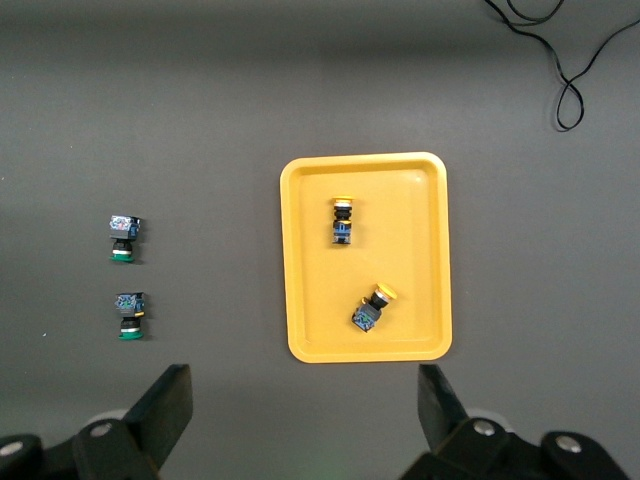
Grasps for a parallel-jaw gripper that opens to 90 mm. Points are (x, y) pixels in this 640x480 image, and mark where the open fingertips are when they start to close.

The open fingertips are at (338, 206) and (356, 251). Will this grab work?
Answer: No

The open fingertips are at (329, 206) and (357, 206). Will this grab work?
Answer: Yes

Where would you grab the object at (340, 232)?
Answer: [[328, 221], [357, 222]]

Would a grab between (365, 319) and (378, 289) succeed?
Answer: No

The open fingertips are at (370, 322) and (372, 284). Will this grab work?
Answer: No

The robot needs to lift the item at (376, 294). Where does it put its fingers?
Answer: [[358, 294], [385, 314]]

